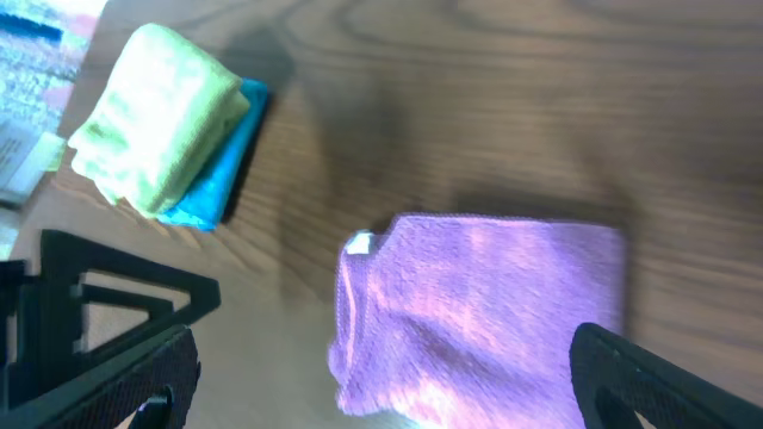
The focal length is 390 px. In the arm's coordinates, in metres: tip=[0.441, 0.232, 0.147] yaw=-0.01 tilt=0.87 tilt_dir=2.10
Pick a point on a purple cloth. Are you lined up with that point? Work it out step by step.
Purple cloth: pixel (467, 297)
Going straight down, the gripper lands at: (497, 342)
Error right in the picture ≈ -0.012 m
Error up in the picture ≈ 0.022 m
Picture right, in the arm's axes = (cos(yaw), sin(yaw)) = (cos(-0.01), sin(-0.01)) = (1.000, -0.010)
Picture up, in the arm's axes = (-sin(yaw), cos(yaw)) = (0.010, 1.000)
Move = error right × picture right + error up × picture up = -0.012 × (1.000, -0.010) + 0.022 × (0.010, 1.000) = (-0.012, 0.022) m
Target = tip + move = (0.441, 0.232) + (-0.012, 0.022) = (0.429, 0.254) m
Distance to move = √((-0.012)² + 0.022²) = 0.025 m
Lined up (within 0.02 m)? 0.025 ≥ 0.02, so no
